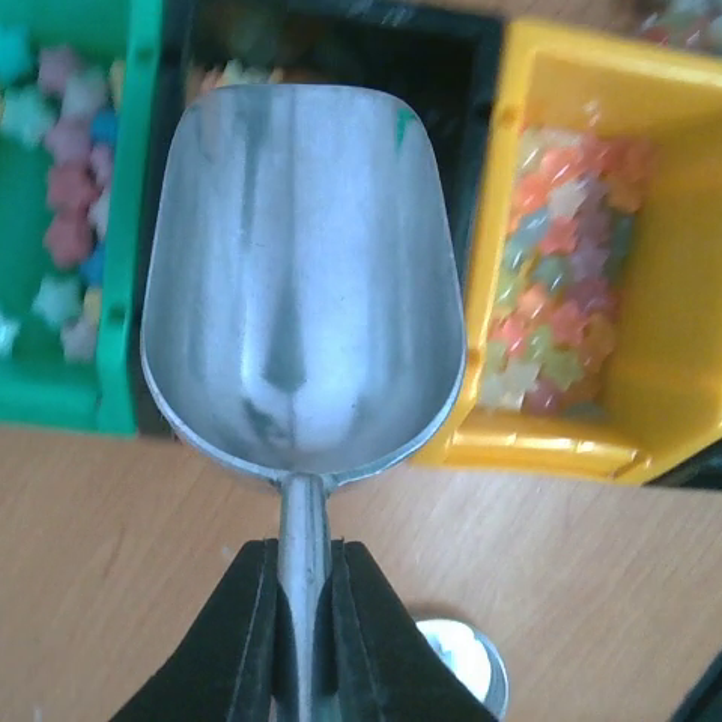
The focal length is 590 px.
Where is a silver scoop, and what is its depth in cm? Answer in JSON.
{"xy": [304, 322], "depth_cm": 11.4}
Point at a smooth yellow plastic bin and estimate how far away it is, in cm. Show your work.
Position in the image: (713, 113)
Endpoints: (571, 473), (661, 48)
Apparent size = sqrt((661 - 571)**2 + (473 - 48)**2) = 434 px
Real size ~ 17.8 cm
Depth = focal length * real size / apparent size = 590 * 17.8 / 434 = 24.2 cm
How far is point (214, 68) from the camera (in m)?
0.25
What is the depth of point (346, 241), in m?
0.12
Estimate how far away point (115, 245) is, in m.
0.20
